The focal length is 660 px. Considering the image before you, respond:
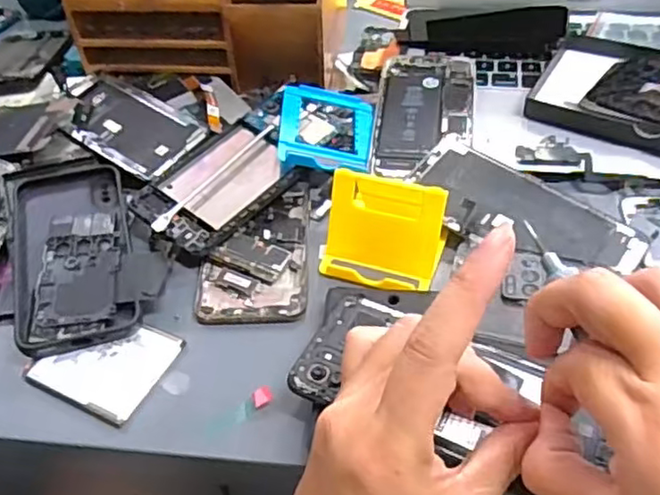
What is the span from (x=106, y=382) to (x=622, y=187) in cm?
36.3

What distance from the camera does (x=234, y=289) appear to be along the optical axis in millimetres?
416

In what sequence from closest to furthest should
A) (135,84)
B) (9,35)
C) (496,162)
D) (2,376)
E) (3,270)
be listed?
(2,376)
(3,270)
(496,162)
(135,84)
(9,35)

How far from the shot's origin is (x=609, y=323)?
0.242m

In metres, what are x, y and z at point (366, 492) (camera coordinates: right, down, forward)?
(0.014, 0.092, 0.245)

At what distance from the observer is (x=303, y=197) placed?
0.472 m

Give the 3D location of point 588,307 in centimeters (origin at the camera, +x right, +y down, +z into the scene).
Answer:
(9.6, 2.3, 24.8)

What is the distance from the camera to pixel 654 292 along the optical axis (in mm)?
259

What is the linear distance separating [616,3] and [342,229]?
0.371 meters

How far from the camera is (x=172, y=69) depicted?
558 millimetres

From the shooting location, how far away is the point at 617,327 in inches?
9.49

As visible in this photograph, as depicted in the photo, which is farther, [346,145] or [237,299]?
[346,145]

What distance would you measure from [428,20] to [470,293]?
47.1cm

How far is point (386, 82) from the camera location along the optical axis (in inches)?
21.09

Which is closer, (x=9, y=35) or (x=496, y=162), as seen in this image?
(x=496, y=162)

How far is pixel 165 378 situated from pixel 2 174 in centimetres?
22.3

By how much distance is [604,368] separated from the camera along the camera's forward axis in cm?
24.4

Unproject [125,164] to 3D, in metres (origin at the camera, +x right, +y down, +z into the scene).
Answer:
(-0.148, -0.060, 0.473)

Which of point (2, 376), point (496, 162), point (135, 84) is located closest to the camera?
point (2, 376)

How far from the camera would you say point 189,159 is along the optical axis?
18.84 inches

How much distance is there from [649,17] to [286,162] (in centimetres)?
36.3

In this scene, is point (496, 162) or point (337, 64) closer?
point (496, 162)

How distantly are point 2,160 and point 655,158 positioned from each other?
1.555 feet
